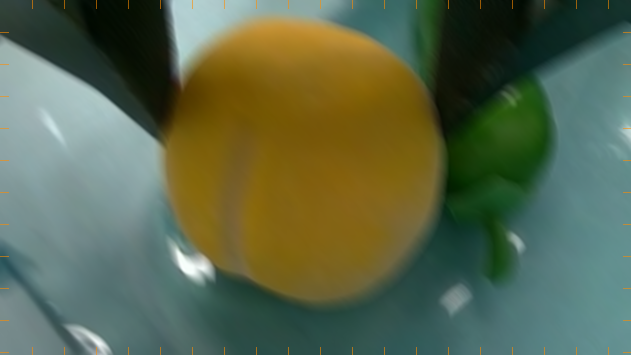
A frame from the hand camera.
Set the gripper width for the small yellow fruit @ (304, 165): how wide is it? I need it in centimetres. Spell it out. Six centimetres
